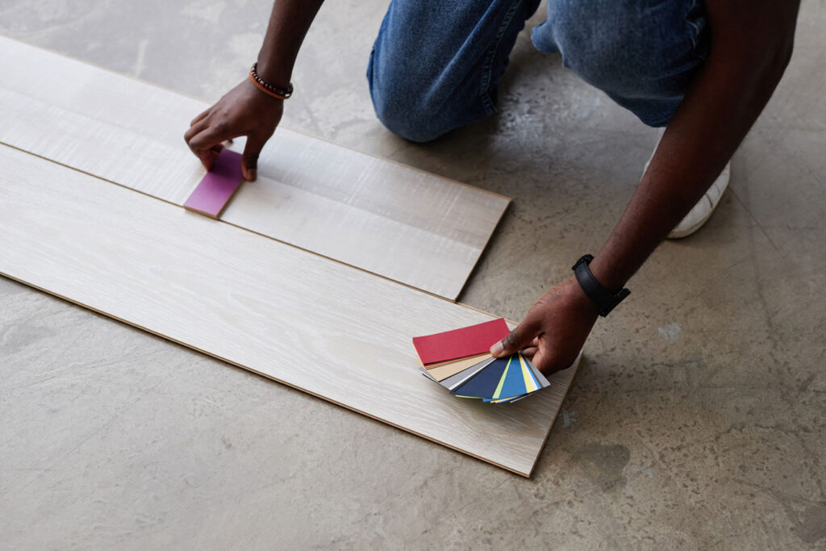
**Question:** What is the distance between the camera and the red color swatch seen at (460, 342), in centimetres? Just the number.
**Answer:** 127.9

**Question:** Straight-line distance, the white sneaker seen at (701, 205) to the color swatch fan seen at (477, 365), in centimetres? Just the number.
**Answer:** 39.5

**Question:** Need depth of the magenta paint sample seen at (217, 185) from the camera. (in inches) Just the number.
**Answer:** 55.9

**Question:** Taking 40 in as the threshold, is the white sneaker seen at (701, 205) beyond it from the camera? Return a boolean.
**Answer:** True

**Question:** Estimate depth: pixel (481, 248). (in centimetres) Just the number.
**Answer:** 138.7

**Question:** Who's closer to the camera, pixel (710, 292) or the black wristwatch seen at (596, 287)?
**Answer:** black wristwatch seen at (596, 287)

